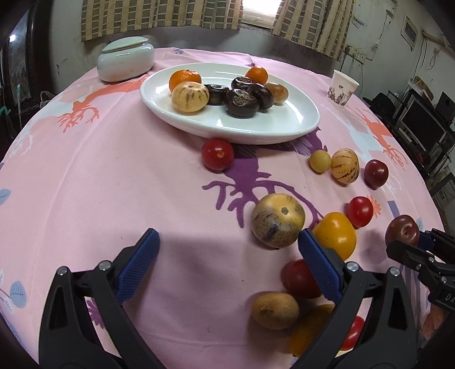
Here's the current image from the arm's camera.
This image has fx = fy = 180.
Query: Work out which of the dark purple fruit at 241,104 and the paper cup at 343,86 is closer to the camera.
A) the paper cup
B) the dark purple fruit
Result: B
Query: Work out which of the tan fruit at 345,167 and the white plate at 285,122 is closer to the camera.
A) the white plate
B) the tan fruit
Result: B
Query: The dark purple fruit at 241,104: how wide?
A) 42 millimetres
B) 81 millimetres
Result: A
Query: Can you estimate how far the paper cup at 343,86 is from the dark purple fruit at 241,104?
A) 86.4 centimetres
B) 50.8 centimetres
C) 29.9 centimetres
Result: C
